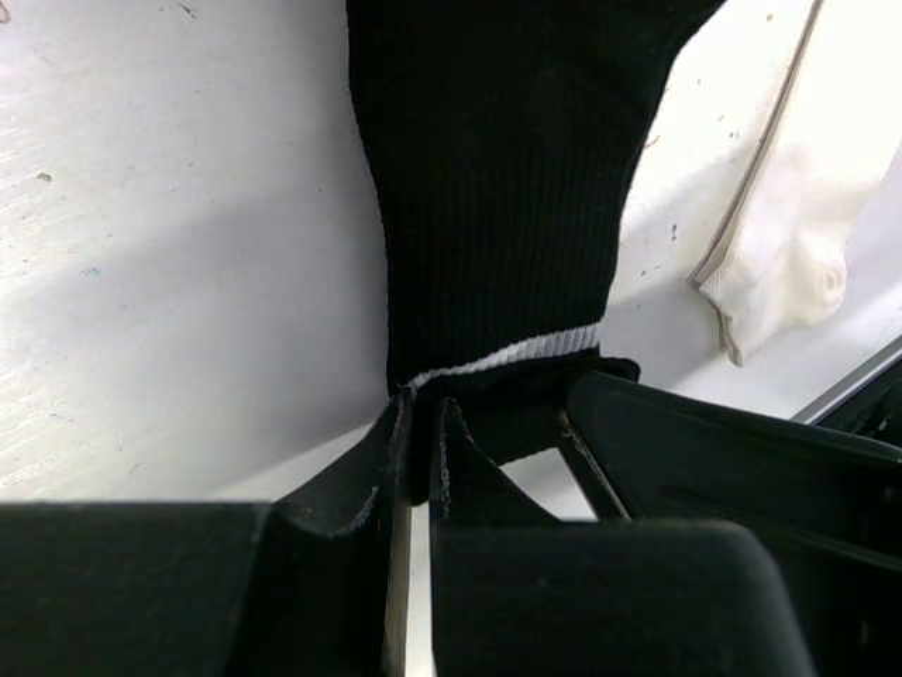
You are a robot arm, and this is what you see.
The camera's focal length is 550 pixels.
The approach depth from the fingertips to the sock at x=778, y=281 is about 8.2 centimeters.
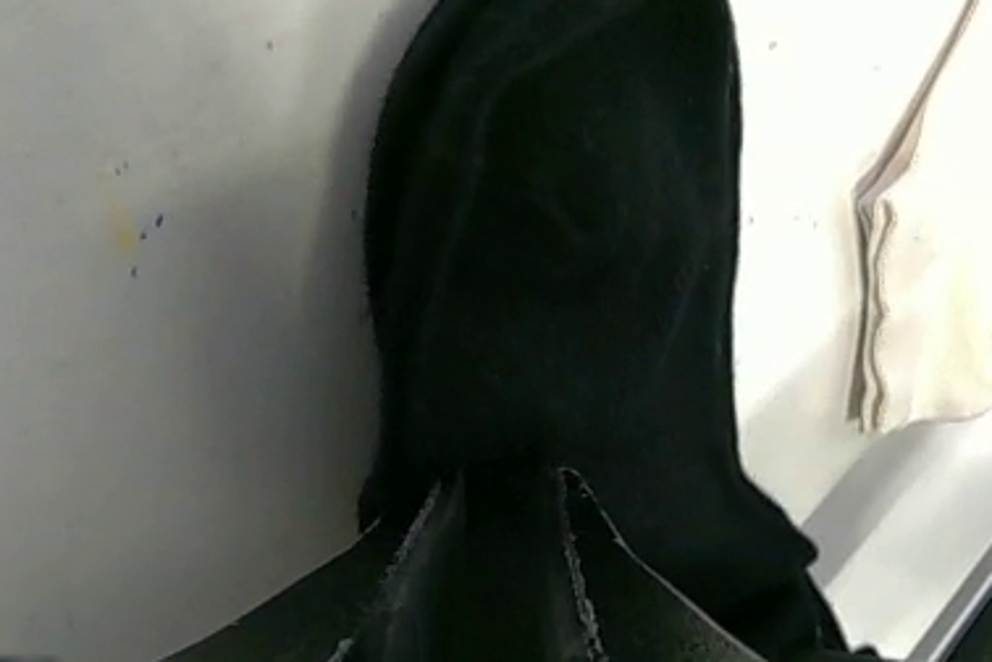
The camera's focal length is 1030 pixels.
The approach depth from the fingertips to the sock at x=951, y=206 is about 10.4 centimeters.
